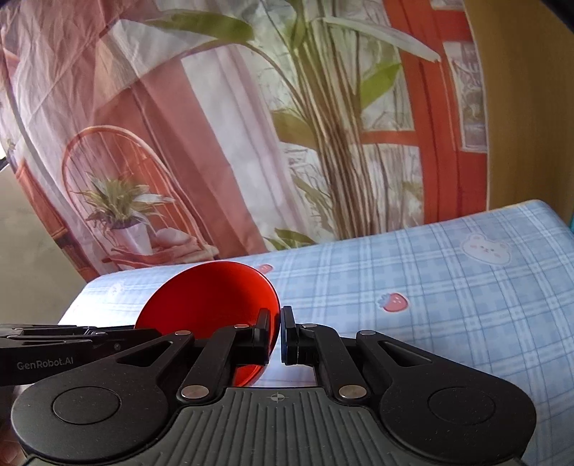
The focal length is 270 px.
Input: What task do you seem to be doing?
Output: I seem to be grasping or handling a red cup-like object at a table.
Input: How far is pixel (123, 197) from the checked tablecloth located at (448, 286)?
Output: 620mm
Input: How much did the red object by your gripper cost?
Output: I can't tell its price from a photo.
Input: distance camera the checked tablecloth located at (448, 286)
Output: 240mm
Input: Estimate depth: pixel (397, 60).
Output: 246mm
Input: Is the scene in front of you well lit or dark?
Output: Well lit
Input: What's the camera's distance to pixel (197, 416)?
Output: 47mm
